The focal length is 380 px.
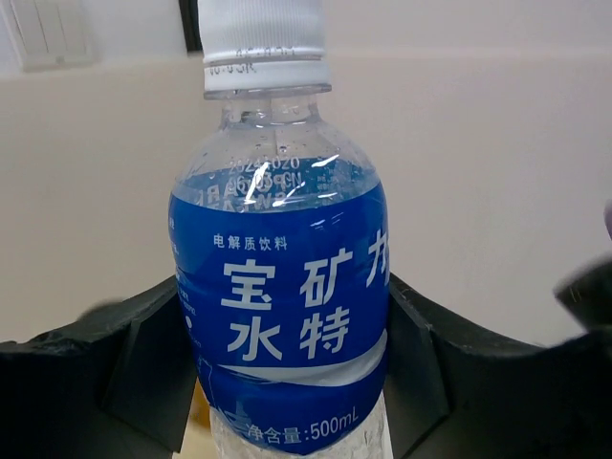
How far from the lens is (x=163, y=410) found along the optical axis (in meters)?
0.101

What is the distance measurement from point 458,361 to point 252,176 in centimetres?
5.6

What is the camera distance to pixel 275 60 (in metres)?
0.087

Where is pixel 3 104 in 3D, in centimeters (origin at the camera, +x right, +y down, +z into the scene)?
(-33.7, -14.3, 41.4)

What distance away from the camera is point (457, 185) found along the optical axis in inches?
23.79

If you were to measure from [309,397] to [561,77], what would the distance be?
1.787ft

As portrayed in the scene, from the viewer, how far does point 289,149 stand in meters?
0.090

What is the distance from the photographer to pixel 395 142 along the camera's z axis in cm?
63.8

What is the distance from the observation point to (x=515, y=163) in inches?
21.26

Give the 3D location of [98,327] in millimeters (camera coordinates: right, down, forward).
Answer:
(-46, 21, 83)

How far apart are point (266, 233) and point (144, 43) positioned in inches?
23.66

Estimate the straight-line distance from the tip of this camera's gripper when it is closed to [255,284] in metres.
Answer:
0.064

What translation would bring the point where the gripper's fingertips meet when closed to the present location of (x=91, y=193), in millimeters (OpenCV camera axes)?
(-286, -70, 358)

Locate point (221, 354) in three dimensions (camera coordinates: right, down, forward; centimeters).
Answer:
(-2.1, 3.1, 9.5)

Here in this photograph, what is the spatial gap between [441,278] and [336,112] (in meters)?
0.360

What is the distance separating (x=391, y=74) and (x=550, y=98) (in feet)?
0.749

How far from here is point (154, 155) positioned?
0.573 m

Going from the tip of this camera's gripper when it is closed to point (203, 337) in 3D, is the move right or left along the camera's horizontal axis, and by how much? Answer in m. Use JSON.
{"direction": "left", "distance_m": 0.020}

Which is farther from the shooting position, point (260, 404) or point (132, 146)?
point (132, 146)

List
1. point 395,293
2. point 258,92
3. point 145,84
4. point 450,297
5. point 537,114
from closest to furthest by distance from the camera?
point 258,92 → point 395,293 → point 537,114 → point 145,84 → point 450,297

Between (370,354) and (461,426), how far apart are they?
0.125ft

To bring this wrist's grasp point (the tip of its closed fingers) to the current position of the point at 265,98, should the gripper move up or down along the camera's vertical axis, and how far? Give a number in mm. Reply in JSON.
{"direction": "up", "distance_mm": 50}

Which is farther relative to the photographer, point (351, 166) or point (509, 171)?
point (509, 171)

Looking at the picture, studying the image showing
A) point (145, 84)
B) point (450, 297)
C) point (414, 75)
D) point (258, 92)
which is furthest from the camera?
point (450, 297)

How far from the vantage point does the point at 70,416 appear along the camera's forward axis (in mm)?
63

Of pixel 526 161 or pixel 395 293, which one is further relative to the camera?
pixel 526 161

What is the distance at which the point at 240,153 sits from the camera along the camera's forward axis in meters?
0.090
